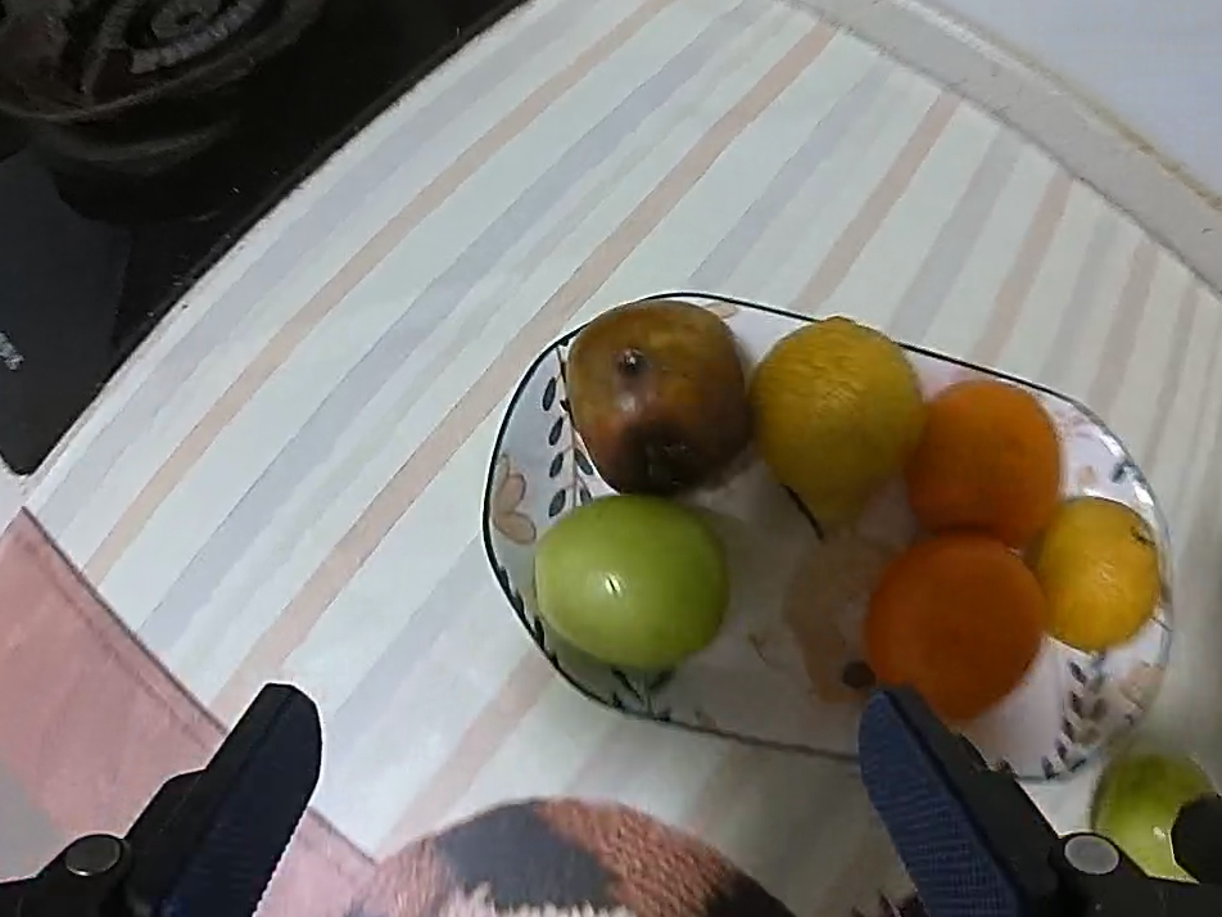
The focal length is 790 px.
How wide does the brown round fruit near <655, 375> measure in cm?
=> 5.5 cm
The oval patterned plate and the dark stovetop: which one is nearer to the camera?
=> The oval patterned plate
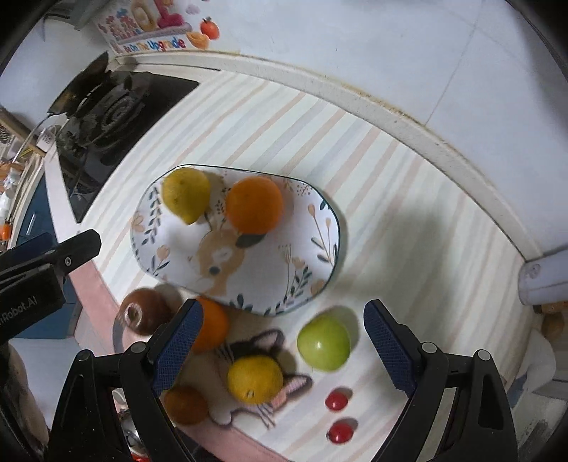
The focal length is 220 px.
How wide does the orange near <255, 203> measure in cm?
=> 6.1 cm
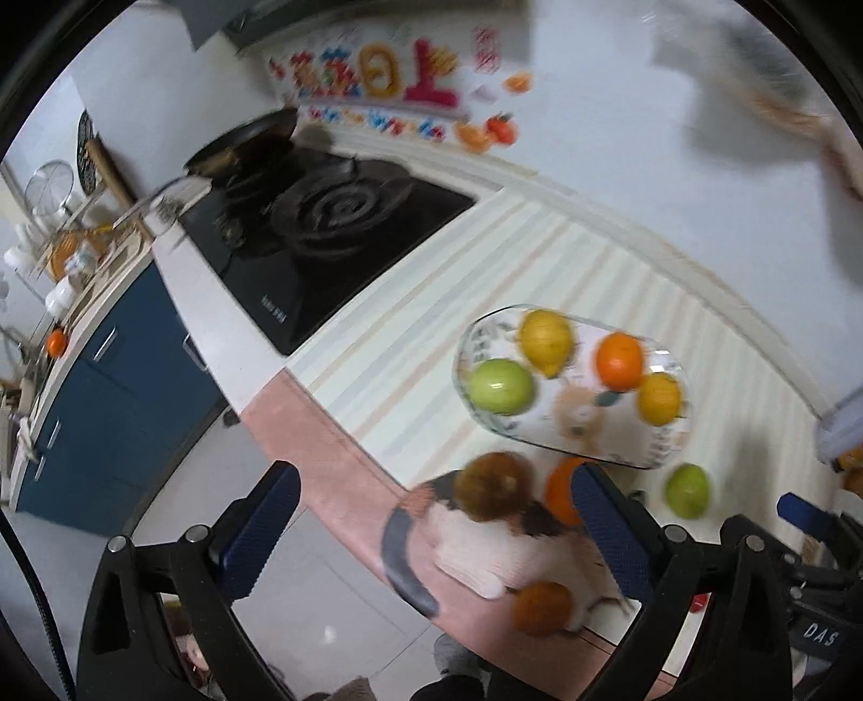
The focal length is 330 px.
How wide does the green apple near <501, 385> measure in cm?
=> 6.3 cm
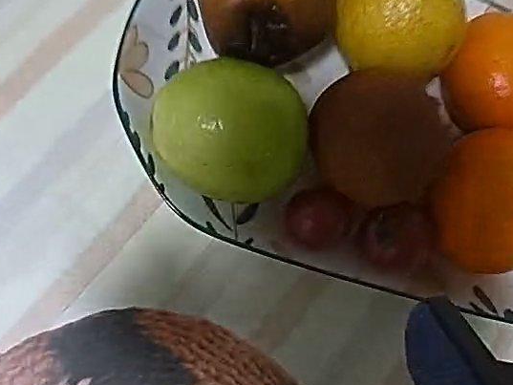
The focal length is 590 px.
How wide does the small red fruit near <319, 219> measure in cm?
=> 2.8 cm
